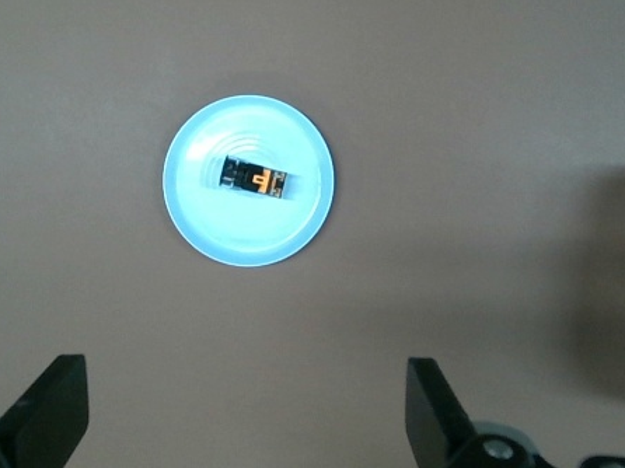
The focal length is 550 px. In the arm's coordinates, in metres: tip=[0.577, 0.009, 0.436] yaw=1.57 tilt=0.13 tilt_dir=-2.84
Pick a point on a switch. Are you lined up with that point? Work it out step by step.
Switch: at (255, 177)
Where the gripper would land: (287, 253)
Offset right in the picture: about -0.030 m
Offset up in the picture: about 0.083 m
Picture right, in the arm's axes = (cos(yaw), sin(yaw)) = (cos(1.57), sin(1.57)) = (0.001, 1.000)
Picture up, in the arm's axes = (-sin(yaw), cos(yaw)) = (-1.000, 0.001)
Move = offset right * picture right + offset up * picture up = -0.030 * (0.001, 1.000) + 0.083 * (-1.000, 0.001) = (-0.083, -0.030) m
New position = tip + move = (0.577, 0.009) + (-0.083, -0.030) = (0.494, -0.021) m
Distance to move = sqrt((-0.083)^2 + (-0.030)^2) = 0.088 m
Lined up (within 0.02 m)? 0.088 >= 0.02, so no
